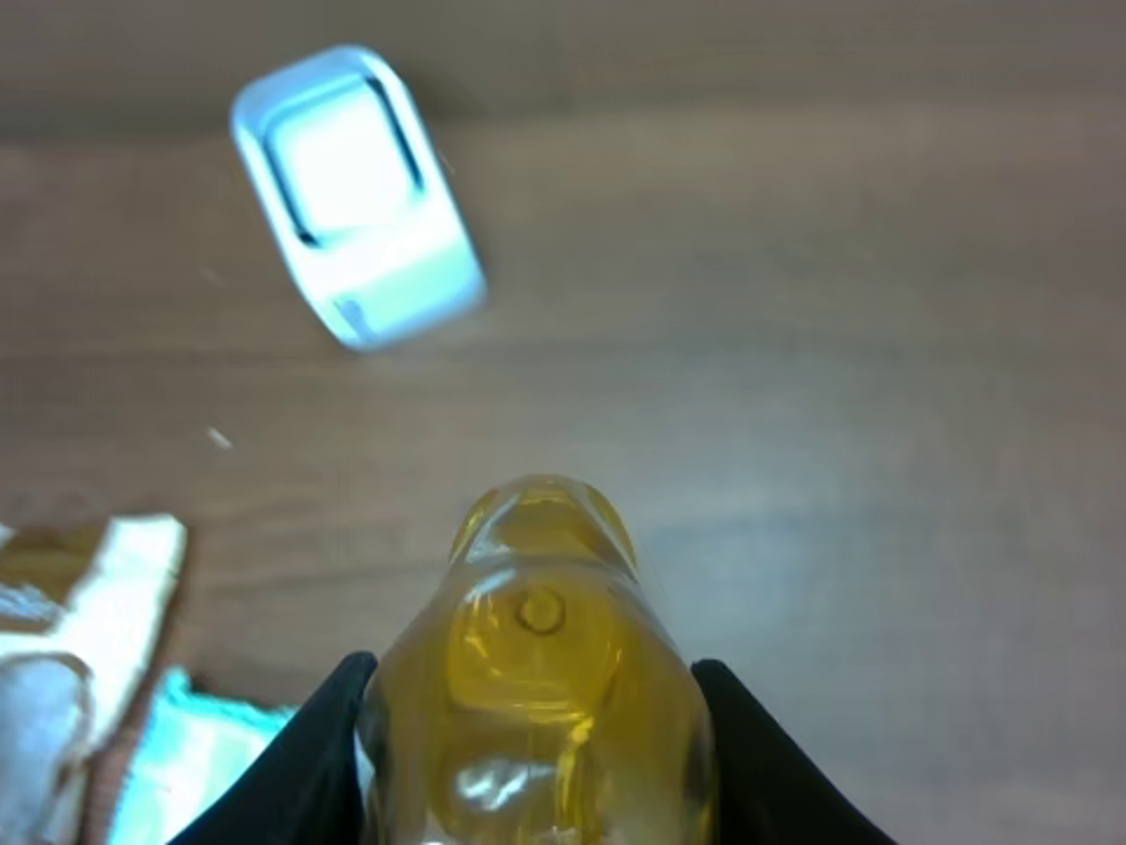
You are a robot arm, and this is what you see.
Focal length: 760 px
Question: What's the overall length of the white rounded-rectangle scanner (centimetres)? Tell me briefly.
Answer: Along its longest axis, the white rounded-rectangle scanner measures 15.1 centimeters.

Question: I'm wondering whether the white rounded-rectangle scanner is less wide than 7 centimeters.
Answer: No

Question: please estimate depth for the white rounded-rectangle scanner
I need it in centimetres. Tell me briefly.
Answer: The estimated depth of the white rounded-rectangle scanner from the camera is 38.8 centimeters.

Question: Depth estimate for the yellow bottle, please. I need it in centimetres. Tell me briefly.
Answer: From where the picture was taken, the yellow bottle is about 7.1 centimeters away.

